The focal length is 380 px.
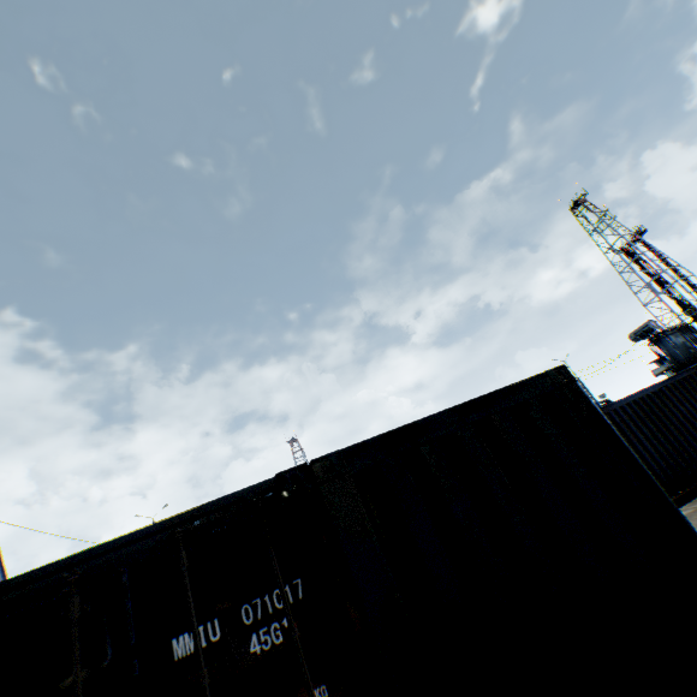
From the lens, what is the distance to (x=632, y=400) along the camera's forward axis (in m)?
12.1

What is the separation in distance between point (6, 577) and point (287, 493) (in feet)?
75.5

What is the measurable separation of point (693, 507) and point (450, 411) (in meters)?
10.6

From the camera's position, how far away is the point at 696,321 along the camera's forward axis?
55920mm

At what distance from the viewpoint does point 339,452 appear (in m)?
2.96

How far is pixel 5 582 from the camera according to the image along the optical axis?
2329mm

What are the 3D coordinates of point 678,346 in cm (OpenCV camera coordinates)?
(2197, -7, 2604)

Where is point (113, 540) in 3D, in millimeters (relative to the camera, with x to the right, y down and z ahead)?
(-1545, 1263, 2523)

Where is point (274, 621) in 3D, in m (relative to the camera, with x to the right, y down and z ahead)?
(-0.46, 1.71, 2.42)

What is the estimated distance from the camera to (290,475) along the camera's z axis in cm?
282

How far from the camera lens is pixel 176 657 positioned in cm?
226

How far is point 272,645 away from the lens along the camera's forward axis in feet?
7.73

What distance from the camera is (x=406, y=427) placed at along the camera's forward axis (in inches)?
125

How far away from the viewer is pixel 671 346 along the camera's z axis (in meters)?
25.9
